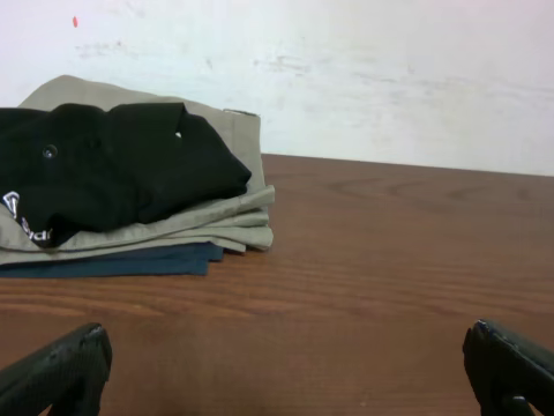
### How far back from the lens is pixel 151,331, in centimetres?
~29.8 centimetres

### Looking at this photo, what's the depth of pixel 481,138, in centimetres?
~63.4 centimetres

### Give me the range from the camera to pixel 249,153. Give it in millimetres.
~454 millimetres

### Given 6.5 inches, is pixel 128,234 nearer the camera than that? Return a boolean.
false

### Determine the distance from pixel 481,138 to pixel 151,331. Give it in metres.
~0.604 metres

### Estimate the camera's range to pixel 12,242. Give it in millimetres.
~306 millimetres

